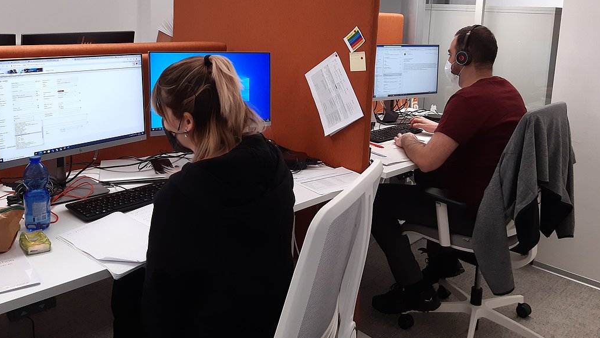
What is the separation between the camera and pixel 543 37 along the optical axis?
10.8 ft

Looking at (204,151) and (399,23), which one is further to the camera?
(399,23)

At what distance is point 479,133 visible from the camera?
2204 mm

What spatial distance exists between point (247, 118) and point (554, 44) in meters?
2.52

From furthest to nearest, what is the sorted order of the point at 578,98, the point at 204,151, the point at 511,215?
the point at 578,98, the point at 511,215, the point at 204,151

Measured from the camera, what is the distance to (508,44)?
11.6ft

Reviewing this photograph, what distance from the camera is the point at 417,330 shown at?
243cm

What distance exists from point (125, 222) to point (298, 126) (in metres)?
0.99

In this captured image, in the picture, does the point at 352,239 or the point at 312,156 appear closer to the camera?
the point at 352,239

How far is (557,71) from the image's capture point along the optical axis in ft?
9.31

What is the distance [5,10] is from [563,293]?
381cm

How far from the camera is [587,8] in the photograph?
8.83 ft

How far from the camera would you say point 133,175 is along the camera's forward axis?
200cm

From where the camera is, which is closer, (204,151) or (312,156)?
(204,151)

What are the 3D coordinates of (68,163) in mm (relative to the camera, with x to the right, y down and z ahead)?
(-821, -20, 2011)

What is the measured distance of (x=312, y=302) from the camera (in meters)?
0.95

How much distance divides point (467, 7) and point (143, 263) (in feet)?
10.2

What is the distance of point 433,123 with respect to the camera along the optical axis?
2.85 metres

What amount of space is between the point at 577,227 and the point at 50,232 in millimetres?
2471

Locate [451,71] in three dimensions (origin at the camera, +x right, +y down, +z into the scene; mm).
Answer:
(674, -431, 2527)

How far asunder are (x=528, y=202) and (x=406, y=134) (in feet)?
2.39

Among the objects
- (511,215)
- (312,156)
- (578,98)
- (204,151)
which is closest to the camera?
(204,151)

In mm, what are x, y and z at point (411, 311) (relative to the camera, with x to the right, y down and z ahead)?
(494, 633, 2541)
